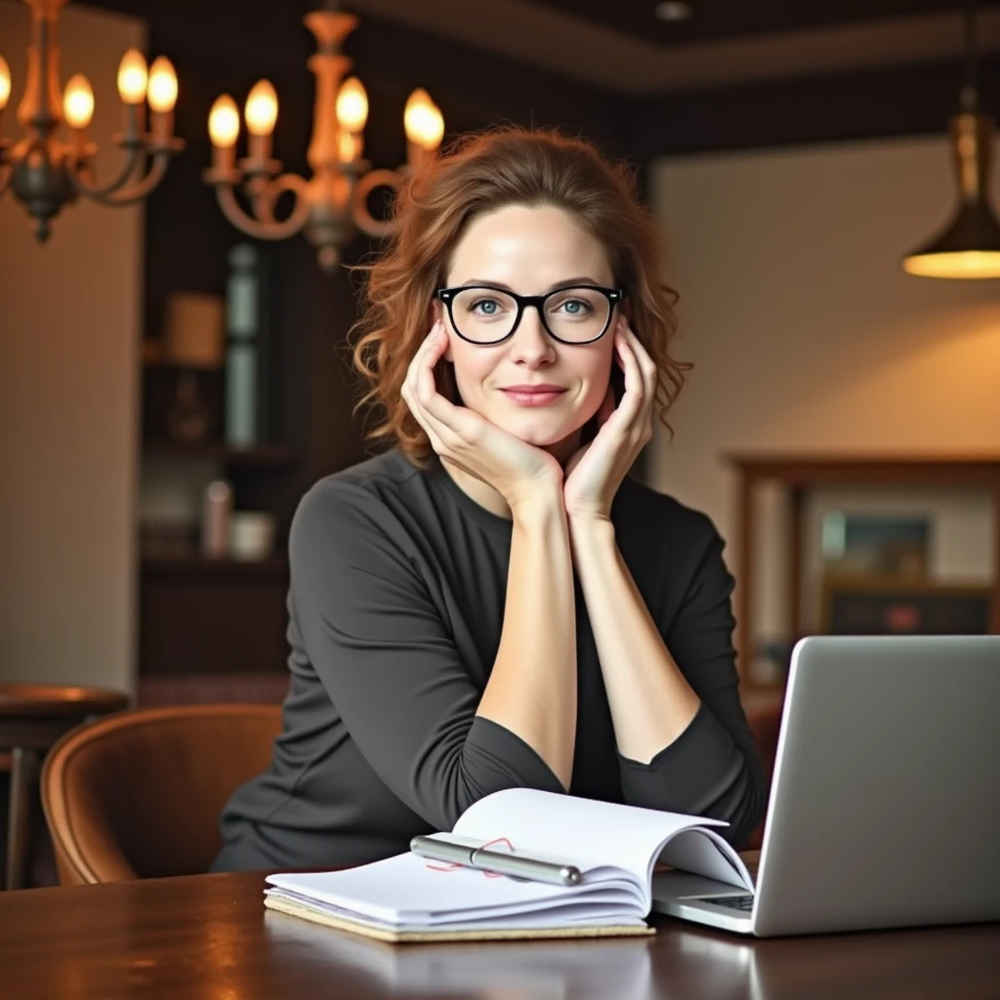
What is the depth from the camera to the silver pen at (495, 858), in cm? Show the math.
Edge pixels: (411, 843), (581, 880)
Real span across the view ≈ 12.1 cm
Span in pixels = sqrt((581 - 411)^2 + (880 - 843)^2) = 174 px
Focal length ≈ 1760 px
Depth = focal length * real span / span in pixels = 1760 * 12.1 / 174 = 122.4 cm
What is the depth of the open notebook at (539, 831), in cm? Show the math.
Edge pixels: (266, 883), (749, 871)
Real span across the view ≈ 33.2 cm
Span in pixels = sqrt((749 - 266)^2 + (883 - 871)^2) = 483 px
Depth = focal length * real span / span in pixels = 1760 * 33.2 / 483 = 121.0 cm
